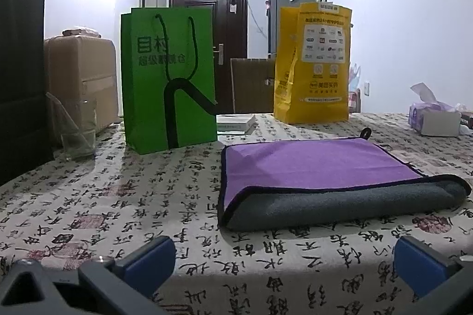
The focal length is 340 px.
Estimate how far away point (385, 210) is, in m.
0.358
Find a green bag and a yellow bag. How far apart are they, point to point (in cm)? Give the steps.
Green bag: pixel (168, 91), depth ≈ 60.6 cm
Yellow bag: pixel (311, 64), depth ≈ 81.7 cm
Difference in the image plane ≈ 29.9 cm
Depth difference = 81.7 - 60.6 = 21.1 cm
Distance = √(difference in the image plane² + depth difference²) = √(29.9² + 21.1²) = 36.6 cm
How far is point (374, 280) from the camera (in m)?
0.277
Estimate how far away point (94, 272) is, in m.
0.080
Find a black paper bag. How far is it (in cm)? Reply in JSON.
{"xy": [2, 81], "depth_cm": 39.5}
